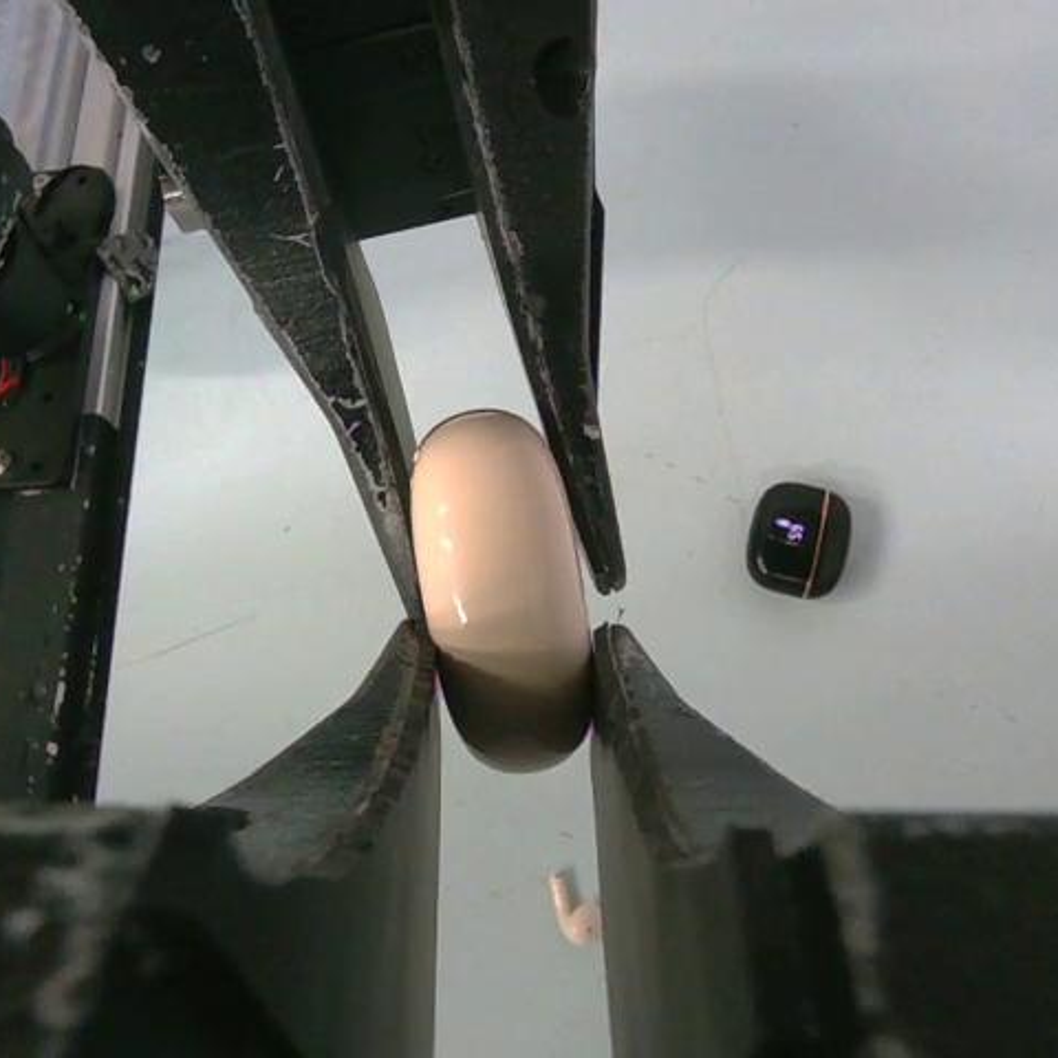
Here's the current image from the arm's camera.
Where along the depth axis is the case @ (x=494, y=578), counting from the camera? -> 12.7 centimetres.
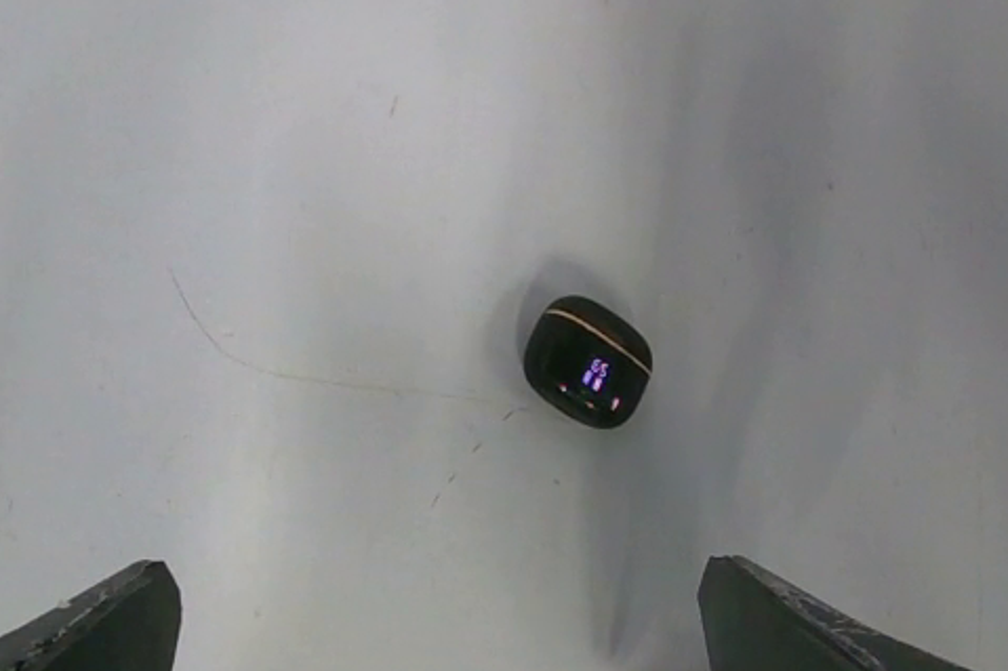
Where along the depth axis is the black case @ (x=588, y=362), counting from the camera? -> 35.8 centimetres.
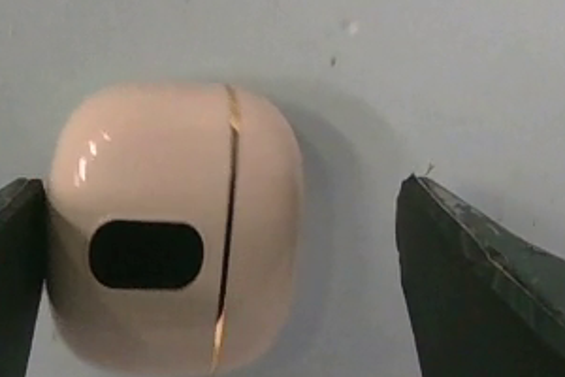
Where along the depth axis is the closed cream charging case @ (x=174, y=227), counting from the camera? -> 13.0 centimetres.
